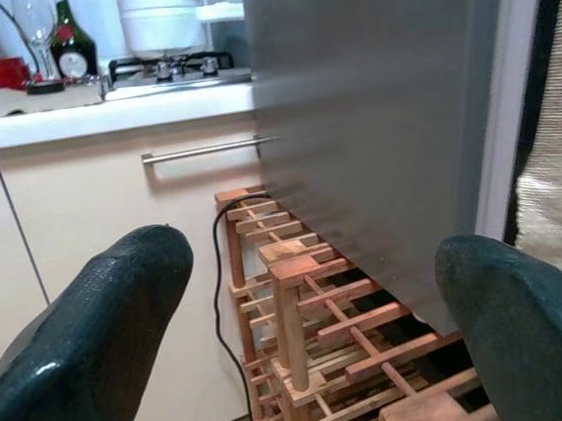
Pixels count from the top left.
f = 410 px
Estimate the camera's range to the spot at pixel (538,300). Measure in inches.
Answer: Looks like 2.7 in.
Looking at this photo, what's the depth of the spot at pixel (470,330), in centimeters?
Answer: Roughly 8.7 cm.
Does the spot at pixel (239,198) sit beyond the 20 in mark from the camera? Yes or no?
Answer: Yes.
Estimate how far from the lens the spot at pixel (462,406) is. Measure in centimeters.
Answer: It's 29.7 cm away.
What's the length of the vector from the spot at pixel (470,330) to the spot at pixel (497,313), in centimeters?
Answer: Approximately 1.1 cm.
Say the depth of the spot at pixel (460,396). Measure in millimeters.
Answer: Estimated at 305 mm.
